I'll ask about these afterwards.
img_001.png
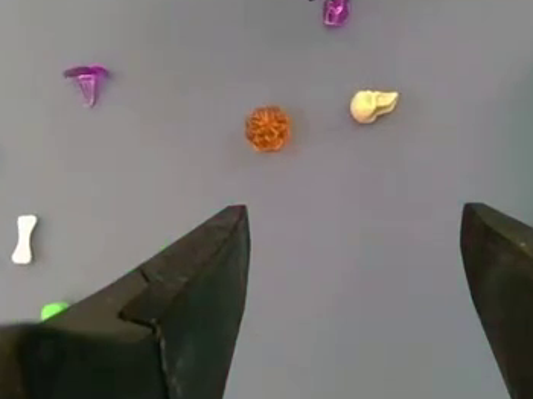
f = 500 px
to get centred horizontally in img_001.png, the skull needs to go left.
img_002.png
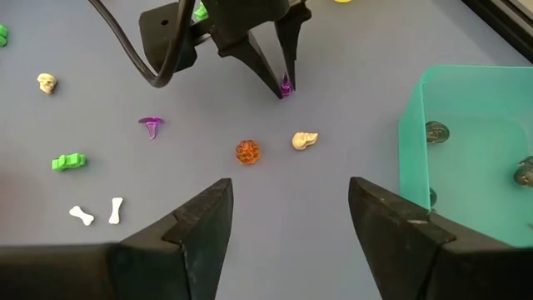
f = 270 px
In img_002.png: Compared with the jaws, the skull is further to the left in the image.
